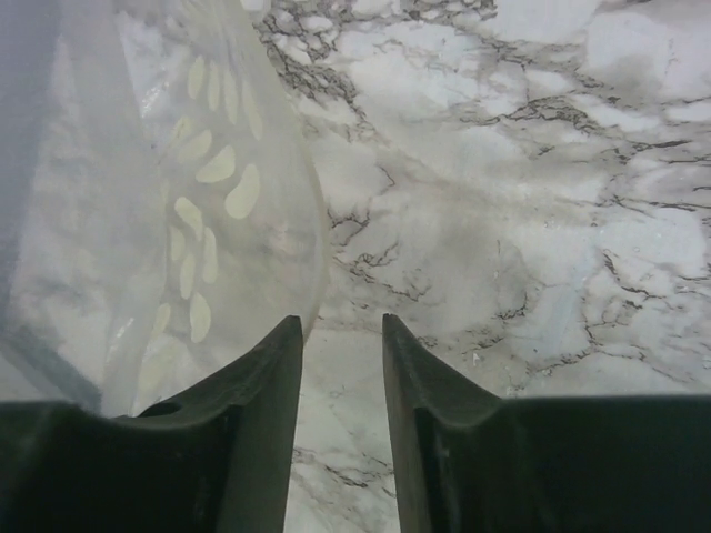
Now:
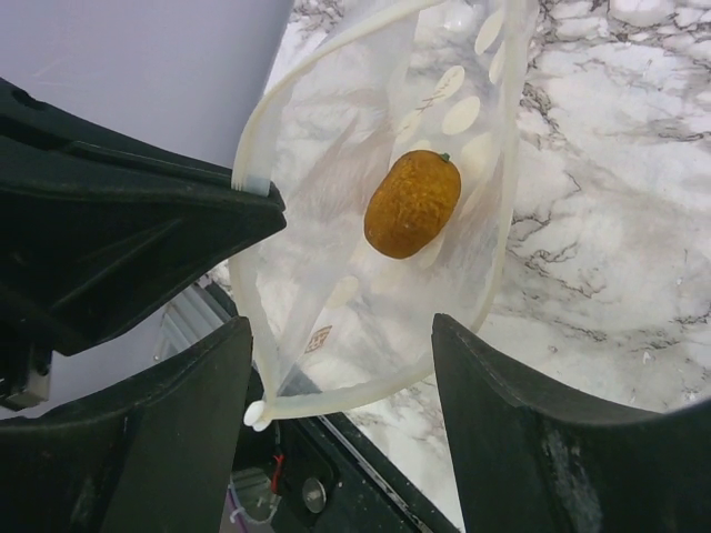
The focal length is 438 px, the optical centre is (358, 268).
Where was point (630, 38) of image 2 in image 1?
[422, 16]
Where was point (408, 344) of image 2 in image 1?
hidden
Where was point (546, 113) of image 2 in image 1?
[351, 101]
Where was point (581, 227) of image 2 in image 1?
[400, 224]
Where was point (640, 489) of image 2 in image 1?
on the gripper
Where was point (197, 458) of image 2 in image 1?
on the gripper
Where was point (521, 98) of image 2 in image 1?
[325, 86]
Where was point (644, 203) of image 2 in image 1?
[456, 194]
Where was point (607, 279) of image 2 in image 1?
[430, 279]
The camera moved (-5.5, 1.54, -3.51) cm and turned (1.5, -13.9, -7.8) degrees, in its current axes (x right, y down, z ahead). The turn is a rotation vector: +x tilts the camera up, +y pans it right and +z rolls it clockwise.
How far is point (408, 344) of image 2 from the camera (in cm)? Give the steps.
In image 1: hidden, so can't triangulate
Estimated depth: about 35.5 cm
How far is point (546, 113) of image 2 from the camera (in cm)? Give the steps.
In image 1: (351, 101)
Lens distortion: small
Corrected for the turn = (351, 101) rotated by (-1.5, 13.9, 7.8) degrees = (481, 117)
Disparity in x = 481 - 546 = -65 px
Pixels from centre = 481 - 358 = 123 px
Depth = (focal length * move right - pixels from centre * move ahead) / disparity = (438 * (-5.5) - 123 * (-3.51)) / (-65) = (-2409 - (-431.73)) / (-65) = -1977.27 / (-65) = 30.4 cm
